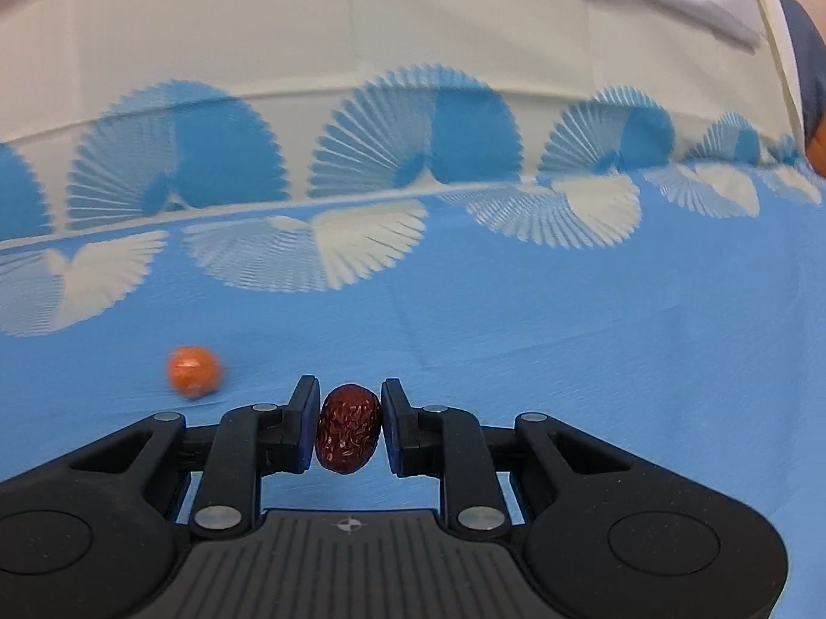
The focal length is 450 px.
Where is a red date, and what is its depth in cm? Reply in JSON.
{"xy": [347, 428], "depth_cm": 12.2}
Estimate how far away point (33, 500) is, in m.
0.05
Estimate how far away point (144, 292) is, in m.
0.42
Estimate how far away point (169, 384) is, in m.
0.31
